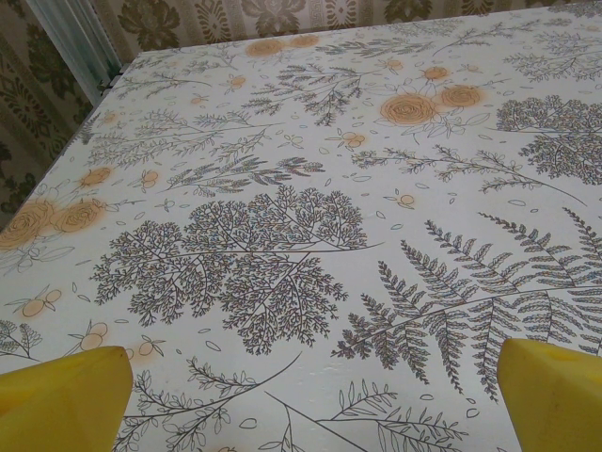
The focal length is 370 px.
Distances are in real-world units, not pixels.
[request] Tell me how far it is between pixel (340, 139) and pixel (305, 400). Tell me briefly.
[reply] ~6.8 in
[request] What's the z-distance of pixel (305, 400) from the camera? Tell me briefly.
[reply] Looks like 5.8 in.
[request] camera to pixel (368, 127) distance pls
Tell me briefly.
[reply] Its depth is about 10.3 in.
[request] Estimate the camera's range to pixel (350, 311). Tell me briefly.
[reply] Looks like 6.8 in.
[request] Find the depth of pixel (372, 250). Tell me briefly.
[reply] The depth is 7.6 in.
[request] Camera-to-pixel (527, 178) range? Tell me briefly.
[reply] The camera is 8.3 in from pixel (527, 178).
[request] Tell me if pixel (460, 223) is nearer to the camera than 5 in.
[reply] No.
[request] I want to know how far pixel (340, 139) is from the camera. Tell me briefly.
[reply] About 10.1 in from the camera.
